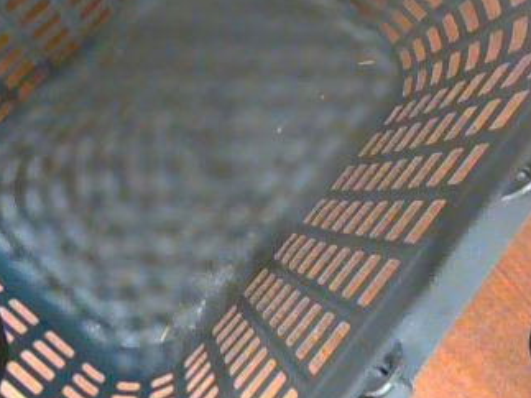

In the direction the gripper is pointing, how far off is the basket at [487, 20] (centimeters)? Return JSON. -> {"value_cm": 28.7}
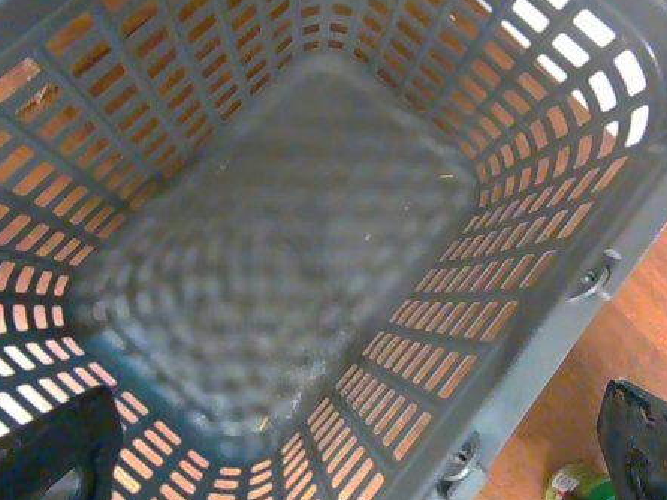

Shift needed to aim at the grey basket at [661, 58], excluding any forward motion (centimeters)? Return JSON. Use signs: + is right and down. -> {"right_cm": 16.1, "down_cm": -4.5}
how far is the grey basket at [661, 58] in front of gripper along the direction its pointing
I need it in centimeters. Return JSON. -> {"value_cm": 20.6}
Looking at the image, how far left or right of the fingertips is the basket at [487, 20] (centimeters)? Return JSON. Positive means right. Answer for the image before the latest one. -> {"right_cm": 14.4}
